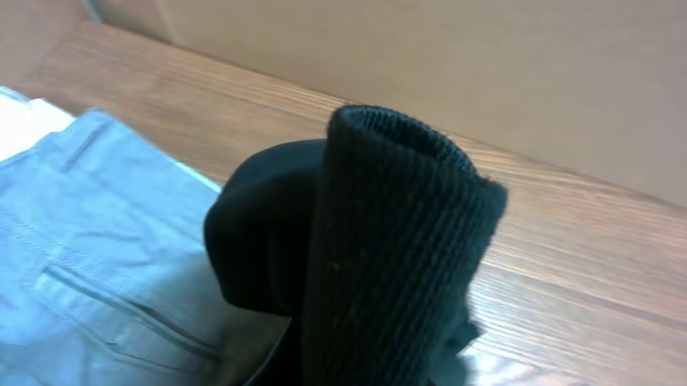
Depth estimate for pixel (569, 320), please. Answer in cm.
It's about 37.0 cm away.

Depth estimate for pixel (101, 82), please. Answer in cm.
The camera is 40.7 cm from pixel (101, 82).

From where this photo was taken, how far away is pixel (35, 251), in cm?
29.5 cm, roughly.

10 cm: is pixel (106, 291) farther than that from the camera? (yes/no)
yes

